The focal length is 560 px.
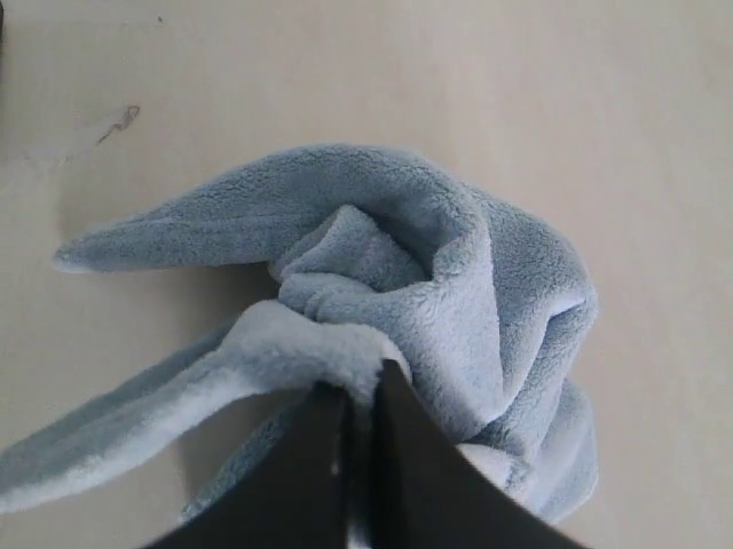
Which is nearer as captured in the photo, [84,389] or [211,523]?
[211,523]

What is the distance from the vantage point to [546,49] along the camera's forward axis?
1.616ft

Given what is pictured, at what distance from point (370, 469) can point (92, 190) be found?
286 mm

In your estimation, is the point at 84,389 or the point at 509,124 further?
the point at 509,124

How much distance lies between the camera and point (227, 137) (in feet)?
1.211

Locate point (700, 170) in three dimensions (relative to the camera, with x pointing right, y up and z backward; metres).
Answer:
(0.291, 0.070, -0.493)

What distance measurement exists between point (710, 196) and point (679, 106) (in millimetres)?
91

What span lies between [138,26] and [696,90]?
0.487m

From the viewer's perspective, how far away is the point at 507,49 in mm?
478

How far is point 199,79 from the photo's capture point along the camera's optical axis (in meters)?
0.379

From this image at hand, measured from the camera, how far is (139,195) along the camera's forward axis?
0.338m

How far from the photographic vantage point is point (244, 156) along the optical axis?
369mm

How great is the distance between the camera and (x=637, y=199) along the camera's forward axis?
45.7 cm

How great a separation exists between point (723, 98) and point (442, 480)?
0.598m

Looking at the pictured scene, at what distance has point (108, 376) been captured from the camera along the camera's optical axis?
0.974ft

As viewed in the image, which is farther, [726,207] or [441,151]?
[726,207]

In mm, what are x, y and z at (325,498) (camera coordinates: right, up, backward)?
(-5, -30, -69)
